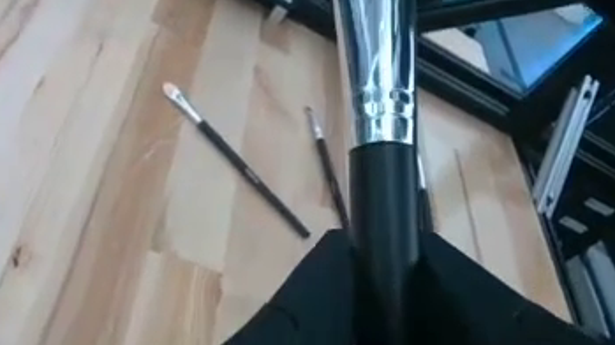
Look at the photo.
> Distance from camera to the surface at column 446, row 74 minus distance to the surface at column 325, row 173: what is it?
About 17.7 centimetres.
> What is the direct line distance between the surface at column 561, row 206 and the surface at column 480, row 305?
About 69.6 centimetres.
> Is the surface at column 561, row 206 more distant from the camera than 56 centimetres?
Yes.
> Estimate the distance that separates the surface at column 437, row 60 and the surface at column 325, row 173.
About 25.9 centimetres.
> What distance separates the surface at column 437, row 60 from the camera?
About 61.8 centimetres.
> Assess if the surface at column 480, row 305 is at a larger distance from the camera than the surface at column 554, row 284.
No.
